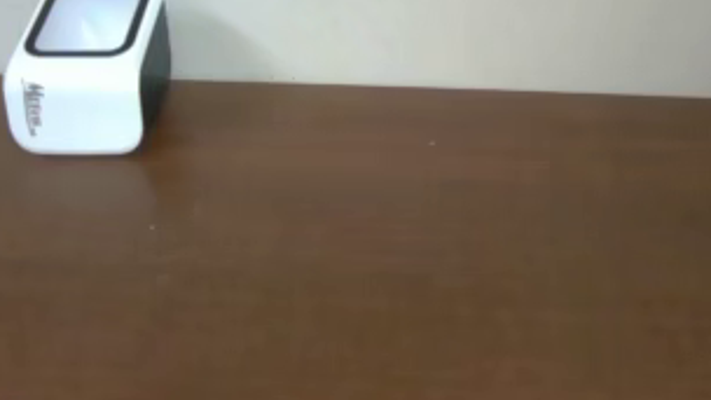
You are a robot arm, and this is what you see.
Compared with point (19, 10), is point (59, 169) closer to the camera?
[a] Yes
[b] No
a
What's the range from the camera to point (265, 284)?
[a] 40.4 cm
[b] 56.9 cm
a
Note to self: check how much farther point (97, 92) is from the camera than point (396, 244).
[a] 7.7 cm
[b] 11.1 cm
a
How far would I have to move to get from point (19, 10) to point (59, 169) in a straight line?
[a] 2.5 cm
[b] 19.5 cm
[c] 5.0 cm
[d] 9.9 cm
b
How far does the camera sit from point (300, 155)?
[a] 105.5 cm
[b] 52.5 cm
b
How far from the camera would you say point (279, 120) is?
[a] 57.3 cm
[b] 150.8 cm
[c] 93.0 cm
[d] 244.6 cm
a
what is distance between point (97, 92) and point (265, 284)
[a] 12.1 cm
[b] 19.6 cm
b
